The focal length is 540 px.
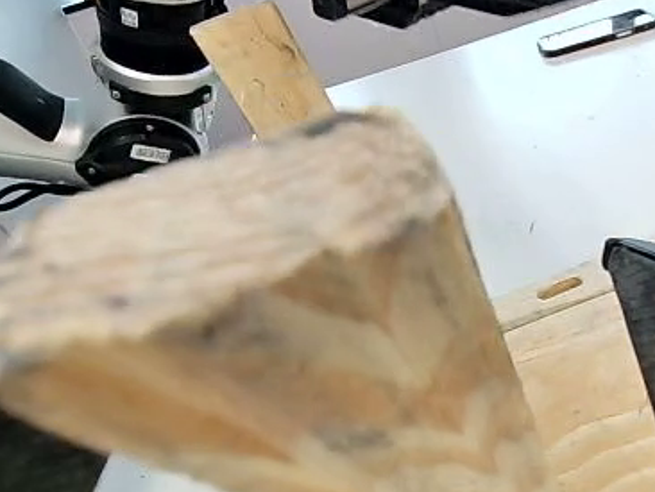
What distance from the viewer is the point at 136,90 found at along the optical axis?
1.095 feet

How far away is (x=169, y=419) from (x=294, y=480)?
2.7cm

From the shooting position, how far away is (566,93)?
63.7 centimetres

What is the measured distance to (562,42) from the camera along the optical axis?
0.767 metres

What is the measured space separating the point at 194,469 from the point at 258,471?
11 mm

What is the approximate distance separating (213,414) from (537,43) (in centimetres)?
85.9

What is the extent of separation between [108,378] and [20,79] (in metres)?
0.350

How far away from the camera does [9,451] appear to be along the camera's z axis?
0.217 feet

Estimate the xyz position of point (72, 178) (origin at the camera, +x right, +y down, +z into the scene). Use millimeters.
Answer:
(-159, -43, 356)

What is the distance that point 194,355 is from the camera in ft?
0.201

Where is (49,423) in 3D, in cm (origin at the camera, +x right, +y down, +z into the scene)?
(-3.0, 1.9, 6.3)

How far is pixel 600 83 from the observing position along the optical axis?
62.9 cm

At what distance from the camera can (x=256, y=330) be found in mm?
63

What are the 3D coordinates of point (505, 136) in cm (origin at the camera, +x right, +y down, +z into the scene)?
(20.0, -12.3, 59.4)

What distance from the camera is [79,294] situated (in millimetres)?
65

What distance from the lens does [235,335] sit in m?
0.062

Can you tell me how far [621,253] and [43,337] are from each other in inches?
3.45
